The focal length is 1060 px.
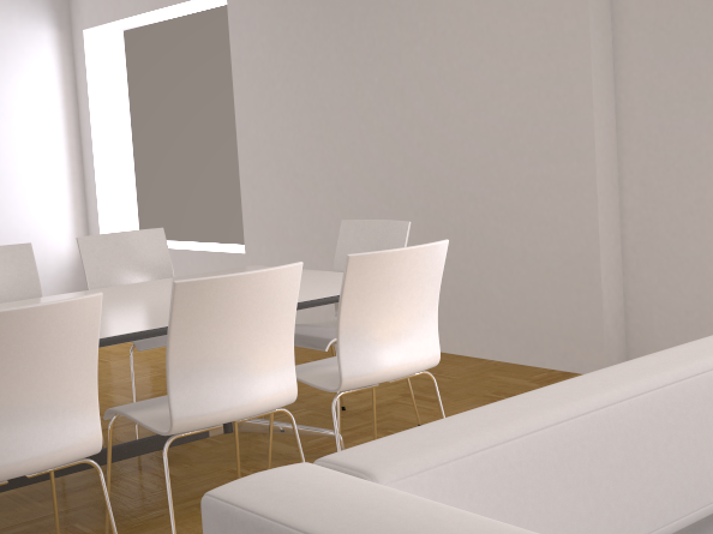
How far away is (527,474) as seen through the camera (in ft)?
5.25

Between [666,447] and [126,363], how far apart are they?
5304 millimetres

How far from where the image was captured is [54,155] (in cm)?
959

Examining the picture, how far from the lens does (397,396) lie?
5414 millimetres

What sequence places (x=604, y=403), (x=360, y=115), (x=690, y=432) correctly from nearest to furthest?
(x=604, y=403) → (x=690, y=432) → (x=360, y=115)

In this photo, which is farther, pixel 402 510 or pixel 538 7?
pixel 538 7

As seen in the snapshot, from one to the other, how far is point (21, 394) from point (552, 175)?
3480mm

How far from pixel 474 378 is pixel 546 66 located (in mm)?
1693

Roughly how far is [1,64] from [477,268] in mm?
5215

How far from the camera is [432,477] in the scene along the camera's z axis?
1489 millimetres

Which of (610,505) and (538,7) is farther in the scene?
(538,7)

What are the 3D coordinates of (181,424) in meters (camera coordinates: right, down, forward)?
(-0.53, 0.47, 3.22)

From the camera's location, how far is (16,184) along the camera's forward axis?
9.38 meters

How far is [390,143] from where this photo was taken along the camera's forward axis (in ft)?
21.5

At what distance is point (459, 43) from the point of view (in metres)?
6.02

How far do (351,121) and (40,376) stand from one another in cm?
420

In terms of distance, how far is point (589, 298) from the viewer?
5.55 metres

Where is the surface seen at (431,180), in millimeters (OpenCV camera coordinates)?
(447, -515, 6322)

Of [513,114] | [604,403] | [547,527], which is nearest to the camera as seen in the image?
[547,527]

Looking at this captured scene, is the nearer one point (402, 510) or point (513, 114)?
point (402, 510)

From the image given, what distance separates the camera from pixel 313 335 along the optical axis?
4.60 meters

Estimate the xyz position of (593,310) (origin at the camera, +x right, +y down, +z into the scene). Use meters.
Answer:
(1.23, 0.22, 5.54)

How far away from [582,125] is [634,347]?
1191mm
